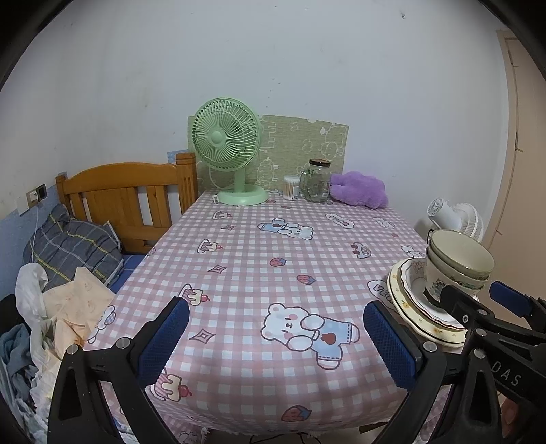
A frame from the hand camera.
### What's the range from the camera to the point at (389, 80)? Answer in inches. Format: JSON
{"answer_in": 21.2}

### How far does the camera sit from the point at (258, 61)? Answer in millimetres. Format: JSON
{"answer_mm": 536}

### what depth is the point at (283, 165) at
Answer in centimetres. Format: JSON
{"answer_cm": 73.6}

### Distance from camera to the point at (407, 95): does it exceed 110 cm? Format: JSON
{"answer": false}

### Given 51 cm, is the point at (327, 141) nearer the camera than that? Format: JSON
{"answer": false}

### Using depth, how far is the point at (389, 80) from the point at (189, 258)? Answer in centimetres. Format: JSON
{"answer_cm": 89.4}

